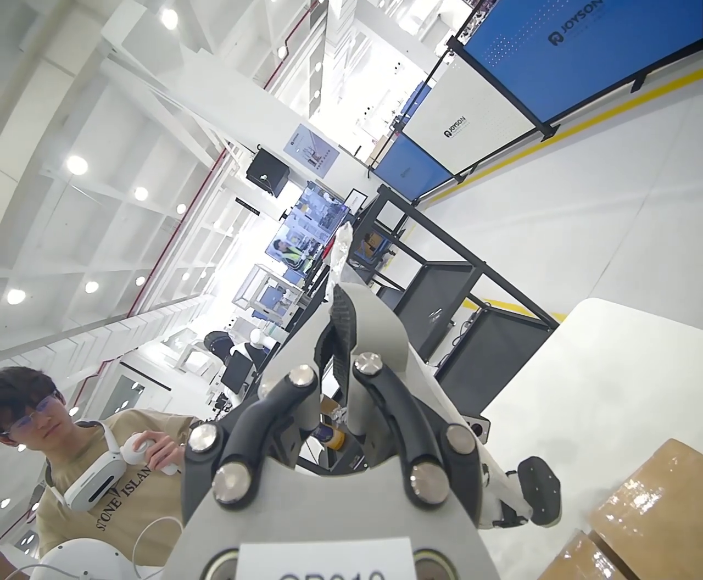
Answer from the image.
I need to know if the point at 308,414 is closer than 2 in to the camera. no
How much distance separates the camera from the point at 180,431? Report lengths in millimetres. 828
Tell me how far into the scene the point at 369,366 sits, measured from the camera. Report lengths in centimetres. 8.3
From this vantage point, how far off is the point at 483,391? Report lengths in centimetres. 84.7
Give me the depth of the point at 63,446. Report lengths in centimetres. 67.4
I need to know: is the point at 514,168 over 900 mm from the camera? yes
